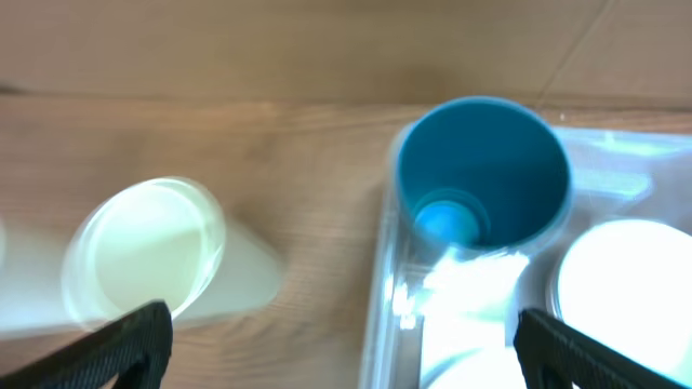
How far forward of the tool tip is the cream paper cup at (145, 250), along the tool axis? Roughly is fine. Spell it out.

Twelve centimetres

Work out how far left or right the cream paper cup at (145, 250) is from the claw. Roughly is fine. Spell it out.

Thirteen centimetres left

